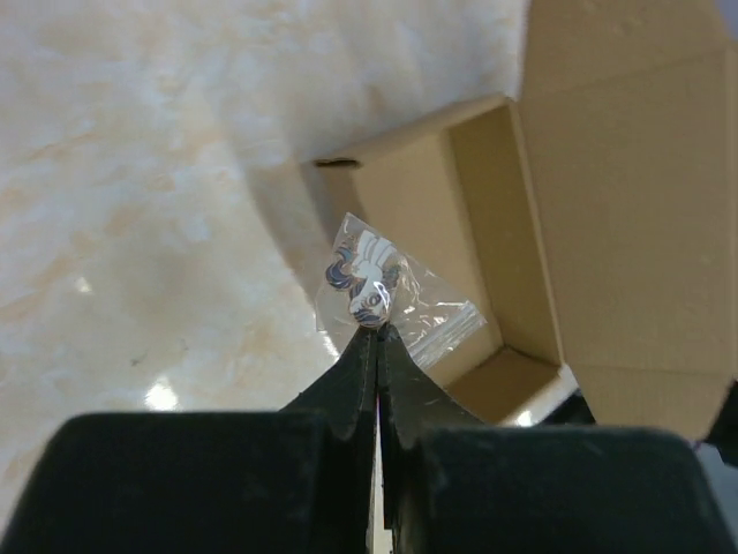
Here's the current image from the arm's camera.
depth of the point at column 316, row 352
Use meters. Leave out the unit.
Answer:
0.268
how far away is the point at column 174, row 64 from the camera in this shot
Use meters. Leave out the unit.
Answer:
0.224
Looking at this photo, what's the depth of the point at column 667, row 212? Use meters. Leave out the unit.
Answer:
0.216
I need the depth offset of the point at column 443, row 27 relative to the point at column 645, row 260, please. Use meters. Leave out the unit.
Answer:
0.072
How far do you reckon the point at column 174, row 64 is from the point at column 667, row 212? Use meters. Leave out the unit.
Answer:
0.254
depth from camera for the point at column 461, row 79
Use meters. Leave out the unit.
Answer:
0.314
